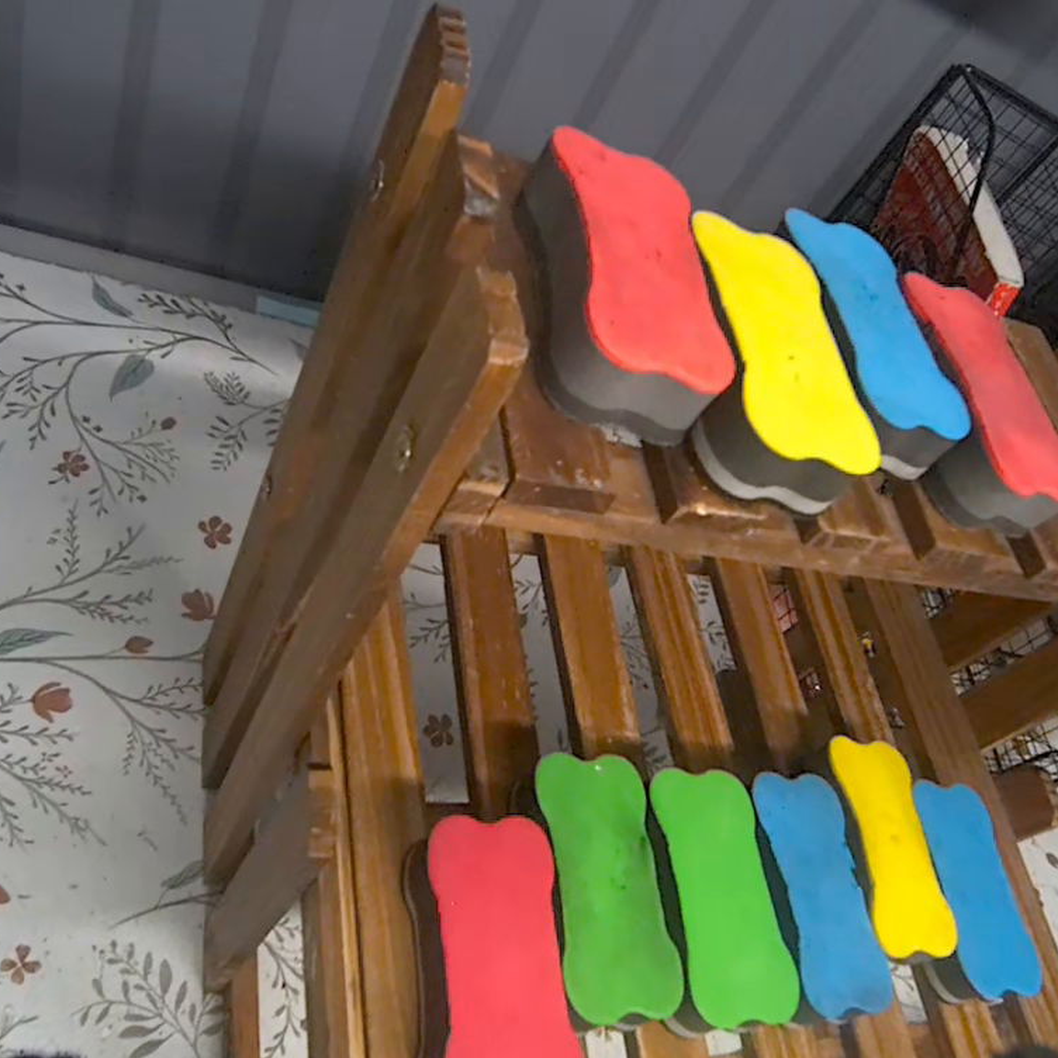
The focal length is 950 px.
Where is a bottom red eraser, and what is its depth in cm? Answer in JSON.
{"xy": [514, 1051], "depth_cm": 22.5}
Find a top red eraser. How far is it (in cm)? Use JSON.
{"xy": [1030, 453], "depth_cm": 23.5}
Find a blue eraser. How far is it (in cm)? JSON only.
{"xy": [795, 805], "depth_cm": 30.5}
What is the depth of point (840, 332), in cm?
22.5
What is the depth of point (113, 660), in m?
0.407
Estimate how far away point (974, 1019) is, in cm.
30.8
